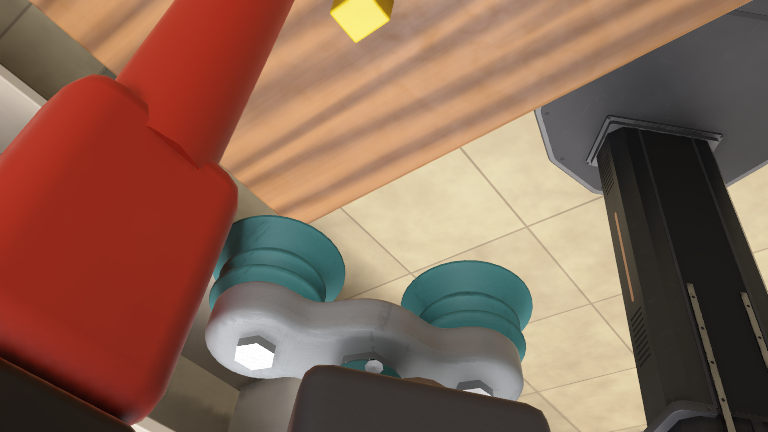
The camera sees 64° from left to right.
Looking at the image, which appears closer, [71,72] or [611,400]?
[71,72]

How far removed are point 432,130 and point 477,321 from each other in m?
0.585

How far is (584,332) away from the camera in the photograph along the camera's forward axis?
2.282 metres

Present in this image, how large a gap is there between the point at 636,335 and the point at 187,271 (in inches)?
40.32

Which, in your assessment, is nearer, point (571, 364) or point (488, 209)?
point (488, 209)

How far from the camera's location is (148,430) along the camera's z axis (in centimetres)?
125.0

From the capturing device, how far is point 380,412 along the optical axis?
0.071 m

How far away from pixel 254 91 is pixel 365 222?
4.307 feet

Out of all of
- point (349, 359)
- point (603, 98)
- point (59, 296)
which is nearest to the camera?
point (59, 296)

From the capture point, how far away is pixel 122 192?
109 millimetres

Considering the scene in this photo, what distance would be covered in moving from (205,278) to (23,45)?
1.865 metres

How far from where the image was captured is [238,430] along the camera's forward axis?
1966 millimetres

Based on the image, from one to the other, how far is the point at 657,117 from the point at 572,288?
93.6 centimetres

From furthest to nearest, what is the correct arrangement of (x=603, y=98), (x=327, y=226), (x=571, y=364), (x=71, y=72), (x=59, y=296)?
(x=571, y=364), (x=327, y=226), (x=71, y=72), (x=603, y=98), (x=59, y=296)

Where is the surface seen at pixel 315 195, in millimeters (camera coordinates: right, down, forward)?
(-89, -27, 806)

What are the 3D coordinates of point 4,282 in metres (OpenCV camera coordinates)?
(-0.053, 0.009, 0.087)

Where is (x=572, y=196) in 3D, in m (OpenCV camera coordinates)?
(0.552, -0.057, 1.818)

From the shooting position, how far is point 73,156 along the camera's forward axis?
10.4 cm

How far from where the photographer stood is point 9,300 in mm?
87

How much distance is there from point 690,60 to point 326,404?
131.6 cm

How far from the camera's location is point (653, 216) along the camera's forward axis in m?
1.118

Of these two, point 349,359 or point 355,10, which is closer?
point 349,359

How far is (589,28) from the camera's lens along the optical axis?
60.0 centimetres
